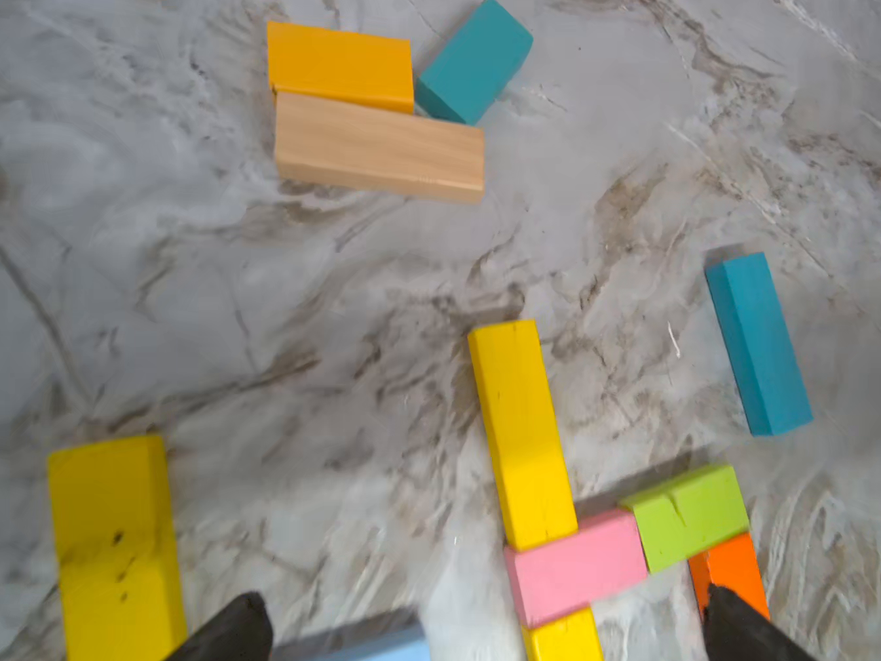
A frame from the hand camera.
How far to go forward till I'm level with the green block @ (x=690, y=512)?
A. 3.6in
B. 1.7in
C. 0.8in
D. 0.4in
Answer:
A
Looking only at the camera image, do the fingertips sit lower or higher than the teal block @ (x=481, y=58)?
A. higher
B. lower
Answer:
B
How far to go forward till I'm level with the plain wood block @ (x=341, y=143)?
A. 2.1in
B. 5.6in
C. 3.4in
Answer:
B
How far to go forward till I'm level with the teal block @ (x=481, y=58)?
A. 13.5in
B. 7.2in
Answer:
B
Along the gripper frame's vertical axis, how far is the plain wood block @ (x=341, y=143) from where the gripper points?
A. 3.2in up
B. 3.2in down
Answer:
A
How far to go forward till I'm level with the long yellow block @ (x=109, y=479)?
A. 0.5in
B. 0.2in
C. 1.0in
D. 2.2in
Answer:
D
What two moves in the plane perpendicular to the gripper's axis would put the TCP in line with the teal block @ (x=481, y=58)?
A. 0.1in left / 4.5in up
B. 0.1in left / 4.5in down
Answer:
A
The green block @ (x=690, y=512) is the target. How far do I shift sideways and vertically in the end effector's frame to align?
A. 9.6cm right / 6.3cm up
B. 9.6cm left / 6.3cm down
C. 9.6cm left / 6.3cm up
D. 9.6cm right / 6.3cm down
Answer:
D
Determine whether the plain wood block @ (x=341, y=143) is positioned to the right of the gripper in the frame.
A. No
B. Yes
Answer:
A
